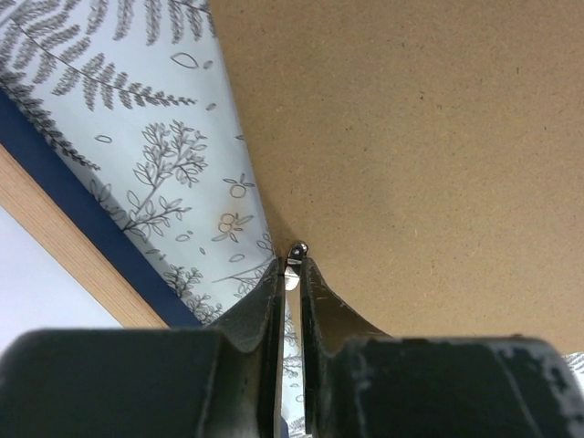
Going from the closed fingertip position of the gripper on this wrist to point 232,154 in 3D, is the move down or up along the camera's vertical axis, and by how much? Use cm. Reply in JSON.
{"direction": "up", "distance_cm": 4.4}

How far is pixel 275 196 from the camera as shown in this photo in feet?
0.462

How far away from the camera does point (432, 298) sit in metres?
0.174

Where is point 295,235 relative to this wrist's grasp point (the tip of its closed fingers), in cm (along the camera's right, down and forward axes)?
(0.1, -1.3, 0.1)

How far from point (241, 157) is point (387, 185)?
59 millimetres

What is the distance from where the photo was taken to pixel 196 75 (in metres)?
0.118

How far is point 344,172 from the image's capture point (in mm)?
139

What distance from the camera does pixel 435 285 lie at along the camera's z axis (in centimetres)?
17.0

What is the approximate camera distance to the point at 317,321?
81 mm

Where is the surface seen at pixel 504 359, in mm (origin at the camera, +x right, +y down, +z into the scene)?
(19, 13, 32)

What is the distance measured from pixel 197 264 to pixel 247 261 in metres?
0.021

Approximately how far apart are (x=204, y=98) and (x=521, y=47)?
0.112 meters

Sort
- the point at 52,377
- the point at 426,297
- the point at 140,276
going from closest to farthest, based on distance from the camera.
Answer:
the point at 52,377, the point at 140,276, the point at 426,297

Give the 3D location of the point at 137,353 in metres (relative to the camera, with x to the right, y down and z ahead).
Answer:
(-0.015, 0.012, 0.033)

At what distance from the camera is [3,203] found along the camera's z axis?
0.112 meters

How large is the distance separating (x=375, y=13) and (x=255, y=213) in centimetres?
8.2

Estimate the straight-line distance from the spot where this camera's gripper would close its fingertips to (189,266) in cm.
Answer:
4.4

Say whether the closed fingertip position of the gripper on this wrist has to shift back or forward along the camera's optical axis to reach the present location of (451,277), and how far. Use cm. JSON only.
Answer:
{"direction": "forward", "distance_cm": 2.0}

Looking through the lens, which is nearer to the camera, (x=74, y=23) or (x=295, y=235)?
(x=74, y=23)

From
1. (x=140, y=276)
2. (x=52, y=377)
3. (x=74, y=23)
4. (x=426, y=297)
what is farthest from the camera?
(x=426, y=297)

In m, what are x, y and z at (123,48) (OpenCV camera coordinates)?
(-0.055, -0.054, 0.112)

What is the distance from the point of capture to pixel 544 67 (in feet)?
0.421

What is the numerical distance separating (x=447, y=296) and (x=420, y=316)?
0.017 m

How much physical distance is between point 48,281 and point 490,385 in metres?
0.169

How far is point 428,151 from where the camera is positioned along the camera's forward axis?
13.8 cm

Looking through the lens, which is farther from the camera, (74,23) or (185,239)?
(185,239)

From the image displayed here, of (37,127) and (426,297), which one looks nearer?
(37,127)
